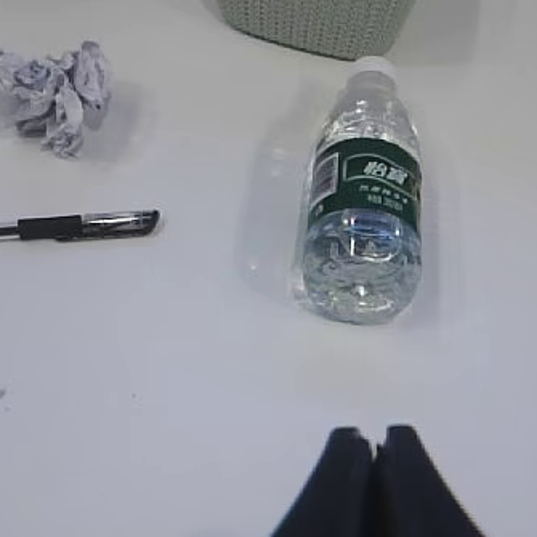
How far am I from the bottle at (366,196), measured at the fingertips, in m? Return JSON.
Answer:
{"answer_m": 0.280}
